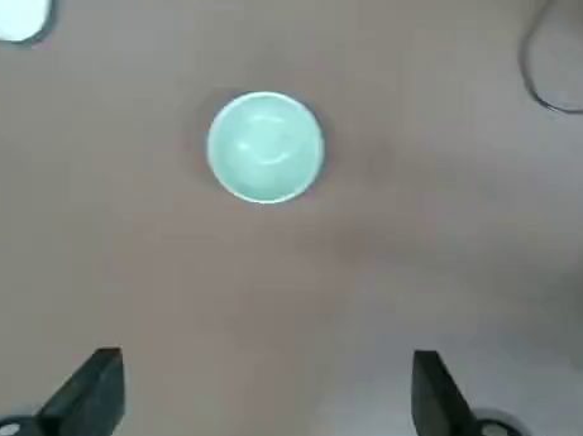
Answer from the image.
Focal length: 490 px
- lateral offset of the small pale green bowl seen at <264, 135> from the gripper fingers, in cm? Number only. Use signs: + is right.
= -3.6
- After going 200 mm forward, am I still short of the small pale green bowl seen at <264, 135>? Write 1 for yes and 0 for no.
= 1
